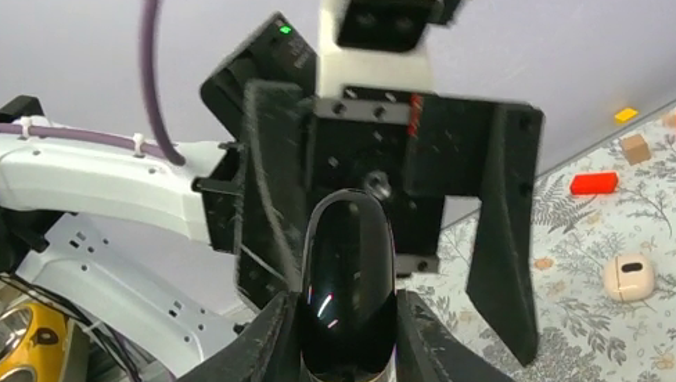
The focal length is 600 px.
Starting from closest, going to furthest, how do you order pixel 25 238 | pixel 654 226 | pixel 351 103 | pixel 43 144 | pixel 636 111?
pixel 351 103 < pixel 43 144 < pixel 25 238 < pixel 654 226 < pixel 636 111

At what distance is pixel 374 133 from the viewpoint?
300 mm

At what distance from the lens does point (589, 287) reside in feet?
1.981

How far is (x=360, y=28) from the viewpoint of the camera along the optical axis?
0.277 metres

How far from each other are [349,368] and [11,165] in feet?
1.274

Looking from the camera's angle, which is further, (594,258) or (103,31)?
(103,31)

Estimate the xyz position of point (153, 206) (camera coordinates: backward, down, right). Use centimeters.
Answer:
(-42.6, 1.2, -13.0)

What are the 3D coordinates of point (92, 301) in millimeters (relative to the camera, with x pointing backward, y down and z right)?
(-516, 96, -213)

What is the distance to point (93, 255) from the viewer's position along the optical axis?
518 mm

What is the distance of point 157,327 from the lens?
526mm

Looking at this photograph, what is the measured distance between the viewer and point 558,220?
0.711 metres

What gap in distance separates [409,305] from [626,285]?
0.505 meters

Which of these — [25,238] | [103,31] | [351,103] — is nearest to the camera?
[351,103]

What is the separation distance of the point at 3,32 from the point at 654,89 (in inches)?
33.97

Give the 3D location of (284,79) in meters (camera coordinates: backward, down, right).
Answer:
(-0.342, -0.062, -0.030)

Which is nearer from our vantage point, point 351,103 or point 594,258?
point 351,103

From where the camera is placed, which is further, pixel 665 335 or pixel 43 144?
pixel 665 335

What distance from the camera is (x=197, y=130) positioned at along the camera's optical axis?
31.45 inches

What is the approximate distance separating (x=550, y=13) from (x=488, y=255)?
615 millimetres

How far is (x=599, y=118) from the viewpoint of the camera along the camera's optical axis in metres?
0.873

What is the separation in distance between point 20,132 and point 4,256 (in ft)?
0.337

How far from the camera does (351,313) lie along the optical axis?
0.133 m

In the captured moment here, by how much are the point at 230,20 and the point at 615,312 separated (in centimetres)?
54.5
